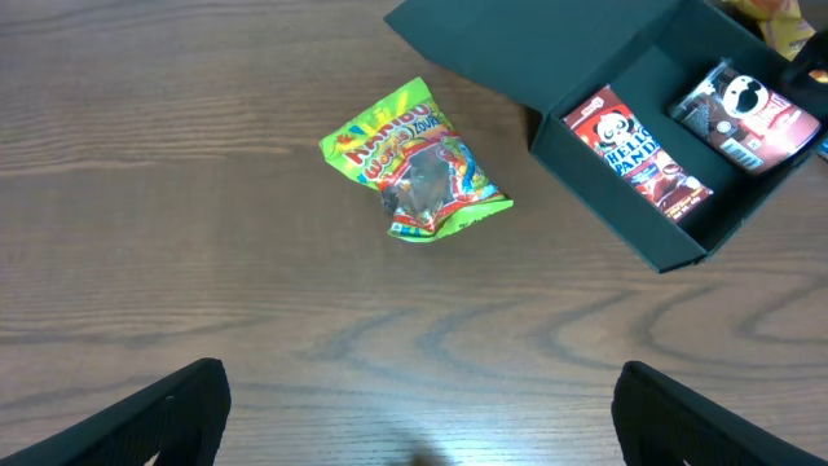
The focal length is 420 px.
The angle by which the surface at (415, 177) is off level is 11 degrees.
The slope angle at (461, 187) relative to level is 28 degrees.
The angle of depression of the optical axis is 76 degrees.
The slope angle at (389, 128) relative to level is 17 degrees.
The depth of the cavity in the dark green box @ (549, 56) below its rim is 0.079 meters.
